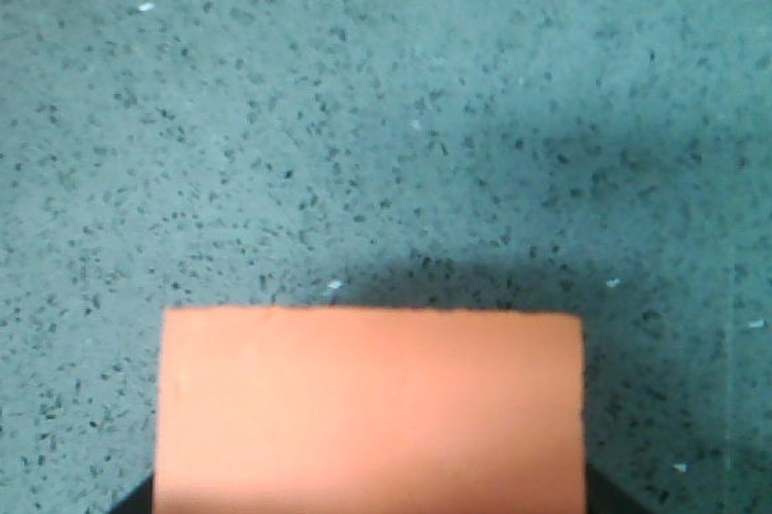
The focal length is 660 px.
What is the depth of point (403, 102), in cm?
17.2
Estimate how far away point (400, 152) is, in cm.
17.0
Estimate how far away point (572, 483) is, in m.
0.080
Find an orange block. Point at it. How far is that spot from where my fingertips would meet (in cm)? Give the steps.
Where the fingertips would meet: at (383, 487), depth ≈ 11.7 cm
Orange block: at (372, 469), depth ≈ 8.0 cm
Ahead = object depth - fingertip depth = 8.0 - 11.7 = -3.7 cm
Right of the fingertips ≈ -0.2 cm
Down from the fingertips ≈ -1.2 cm
Straight-line distance = sqrt(ahead^2 + right^2 + down^2) = sqrt((-3.7)^2 + (-0.2)^2 + (-1.2)^2) = 3.9 cm
